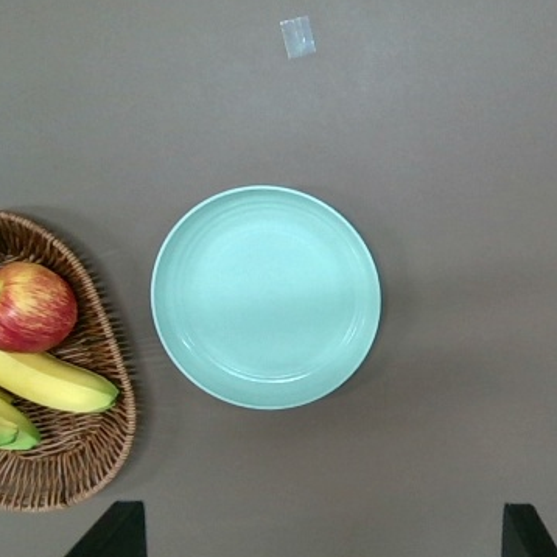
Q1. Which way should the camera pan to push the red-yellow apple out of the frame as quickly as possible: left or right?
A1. Right

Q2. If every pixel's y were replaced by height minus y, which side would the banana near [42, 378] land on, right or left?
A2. Left

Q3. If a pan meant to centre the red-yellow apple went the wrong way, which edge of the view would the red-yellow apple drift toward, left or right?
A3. Left

